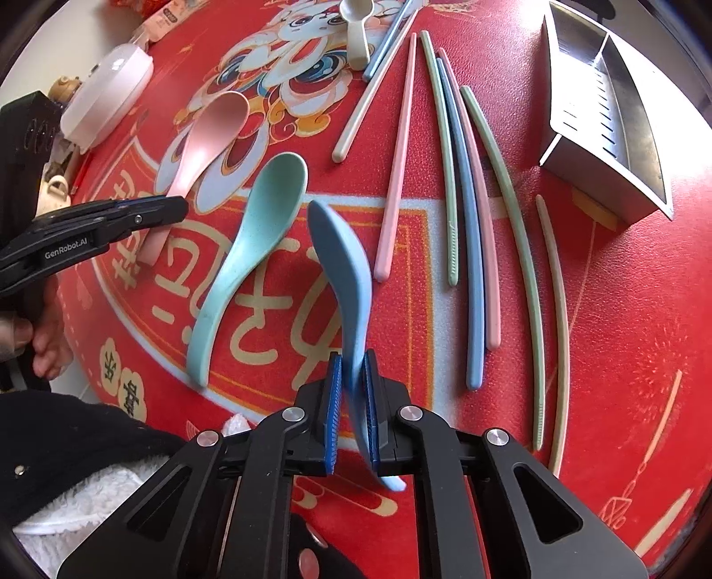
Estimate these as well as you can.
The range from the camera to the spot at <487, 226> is 12.3 cm.
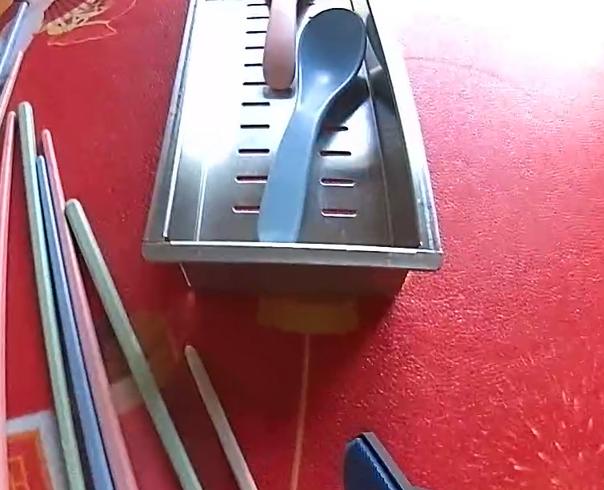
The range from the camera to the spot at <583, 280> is 19.9 cm.
